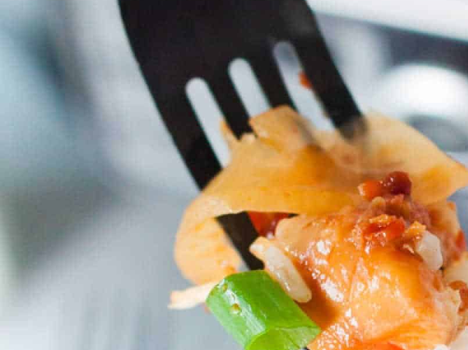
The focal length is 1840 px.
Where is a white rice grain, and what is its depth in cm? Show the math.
Location: (281, 270)
Endpoints: (255, 238), (307, 300)
Apparent size = sqrt((307 - 255)^2 + (300 - 238)^2) = 81 px
True size ≈ 1.0 cm
Distance = focal length * true size / apparent size = 1840 * 1.0 / 81 = 22.7 cm
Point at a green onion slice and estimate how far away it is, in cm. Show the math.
Location: (260, 314)
Endpoints: (213, 287), (308, 342)
Apparent size = sqrt((308 - 213)^2 + (342 - 287)^2) = 110 px
True size ≈ 1.3 cm
Distance = focal length * true size / apparent size = 1840 * 1.3 / 110 = 21.7 cm
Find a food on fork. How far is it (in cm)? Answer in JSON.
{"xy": [349, 258], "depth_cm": 22.6}
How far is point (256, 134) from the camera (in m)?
0.241
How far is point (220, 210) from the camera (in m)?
0.229
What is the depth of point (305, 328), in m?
0.222
